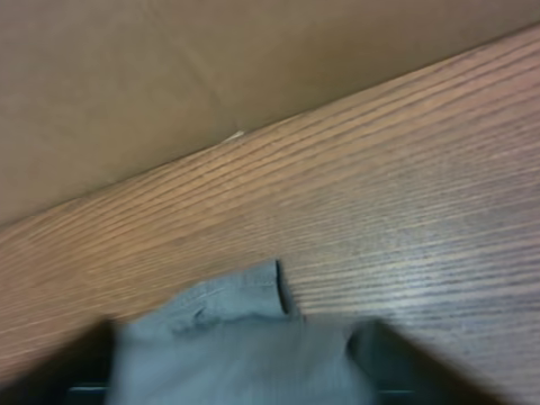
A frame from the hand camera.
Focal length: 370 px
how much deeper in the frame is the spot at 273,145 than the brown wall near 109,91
~3.9 cm
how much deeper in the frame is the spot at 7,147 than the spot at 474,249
~6.5 cm
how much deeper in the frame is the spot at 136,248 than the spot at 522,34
~4.8 cm
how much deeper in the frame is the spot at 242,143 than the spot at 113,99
~4.4 cm
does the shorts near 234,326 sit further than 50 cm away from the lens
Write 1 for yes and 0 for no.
0
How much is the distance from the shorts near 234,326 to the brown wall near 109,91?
~19.0 cm
